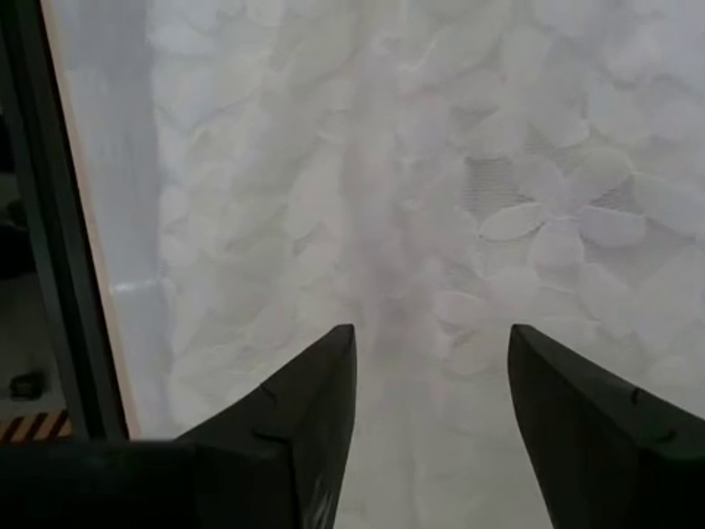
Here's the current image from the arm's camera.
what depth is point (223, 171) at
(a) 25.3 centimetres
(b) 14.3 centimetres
(b) 14.3 centimetres
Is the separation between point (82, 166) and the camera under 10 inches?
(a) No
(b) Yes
(b) Yes
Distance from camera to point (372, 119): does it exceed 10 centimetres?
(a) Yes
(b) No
(a) Yes
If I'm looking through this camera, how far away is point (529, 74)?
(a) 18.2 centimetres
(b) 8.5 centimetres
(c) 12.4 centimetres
(c) 12.4 centimetres
